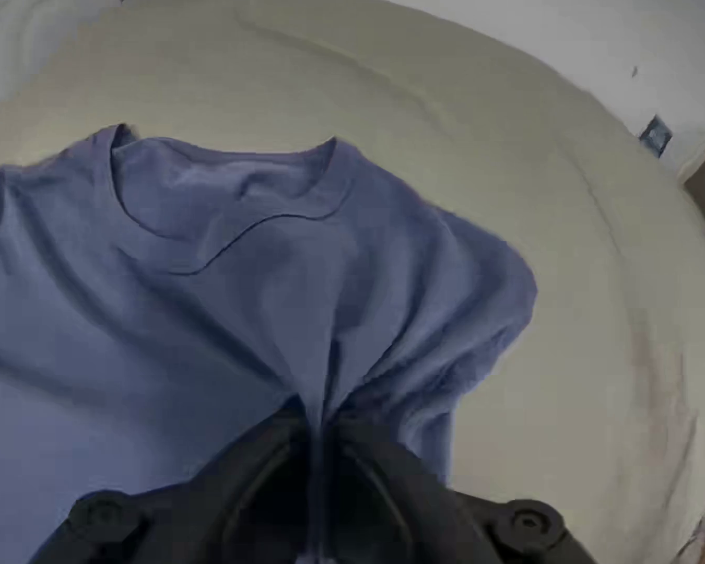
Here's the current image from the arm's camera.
[request] I'm wondering how far point (x=560, y=297) is from point (x=277, y=81). Use centimetres.
[reply] 27.5 centimeters
[request] Can you tell how far point (x=544, y=96) is from the camera, in centimetres?
[reply] 37.1 centimeters
[request] Q: distance between point (x=211, y=80) and point (x=544, y=96), in centimetres?
[reply] 50.2 centimeters
[request] Which is closer: point (x=277, y=81), point (x=179, y=243)?
[reply] point (x=179, y=243)
[request] Which is the far one, point (x=211, y=80) or point (x=202, y=312)?
[reply] point (x=211, y=80)
[request] How far off is point (x=136, y=46) from whoever took this picture, in centimetres?
[reply] 20.6 centimeters
[request] Point (x=560, y=297): less than 36 centimeters from camera?
[reply] yes
